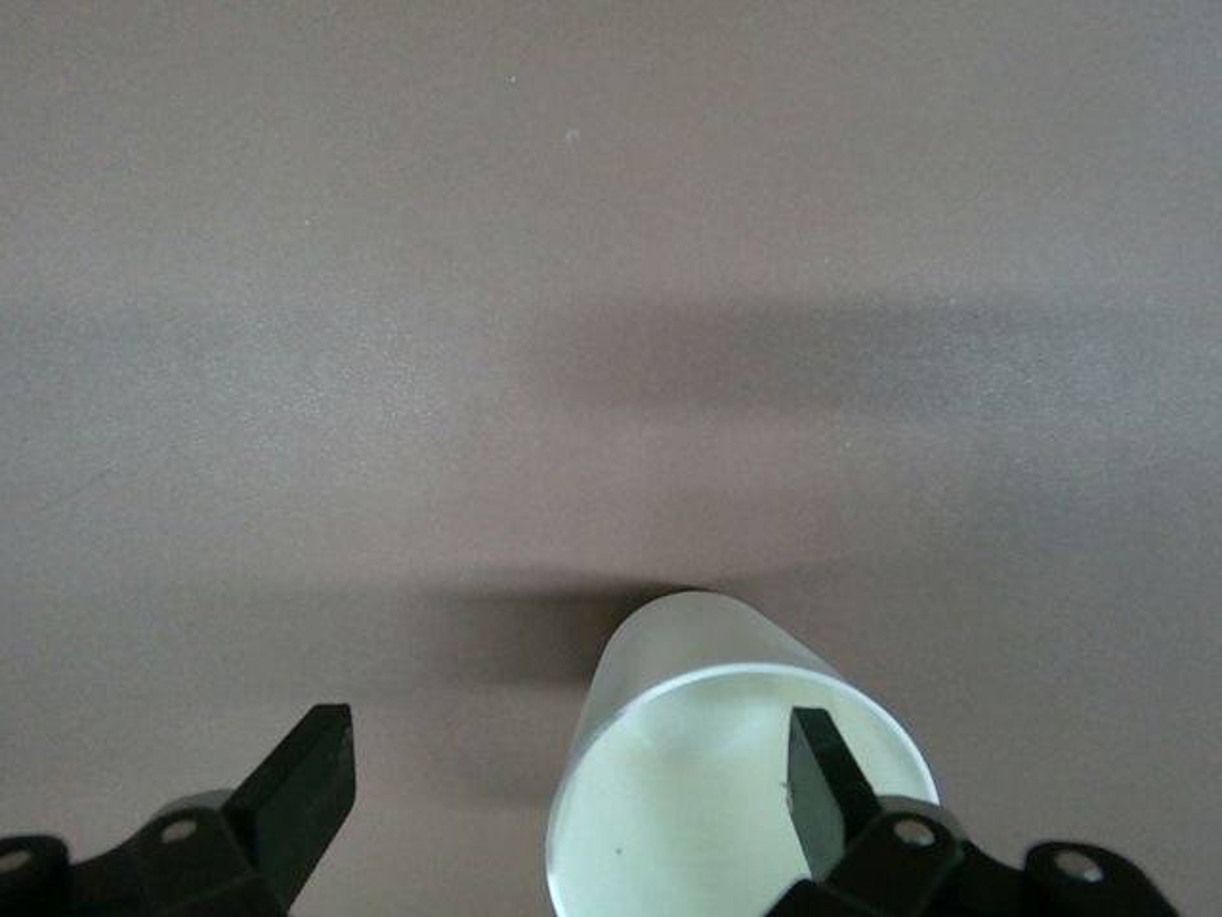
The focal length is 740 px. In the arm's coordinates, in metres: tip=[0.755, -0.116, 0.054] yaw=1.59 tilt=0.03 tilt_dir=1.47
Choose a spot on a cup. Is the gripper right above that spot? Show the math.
Cup: pixel (669, 822)
Going straight down, the gripper lands at: (570, 746)
Gap right in the picture ≈ 0.024 m
Gap up in the picture ≈ -0.034 m
Picture right, in the arm's axes = (cos(yaw), sin(yaw)) = (cos(1.59), sin(1.59)) = (-0.019, 1.000)
Picture up, in the arm's axes = (-sin(yaw), cos(yaw)) = (-1.000, -0.019)
Move = gap right · picture right + gap up · picture up = 0.024 · (-0.019, 1.000) + (-0.034) · (-1.000, -0.019) = (0.034, 0.025) m
New position = tip + move = (0.755, -0.116) + (0.034, 0.025) = (0.789, -0.091) m
Distance to move = √(0.034² + 0.025²) = 0.042 m
Lined up (within 0.02 m)? 0.042 ≥ 0.02, so no
